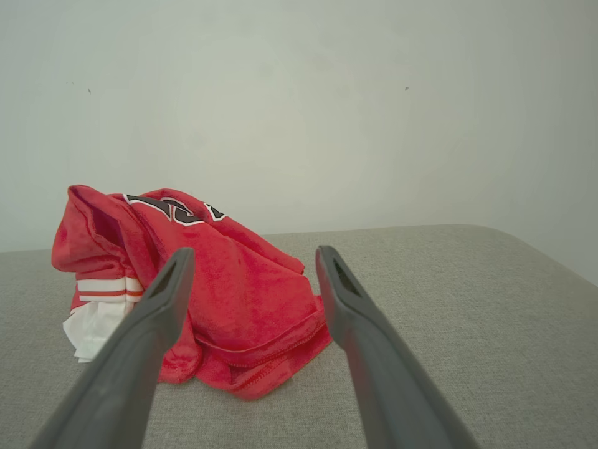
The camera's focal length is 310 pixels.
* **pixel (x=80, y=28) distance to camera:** 50 cm.
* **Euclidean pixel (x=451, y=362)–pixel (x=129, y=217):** 27 cm.
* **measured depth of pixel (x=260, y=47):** 54 cm.
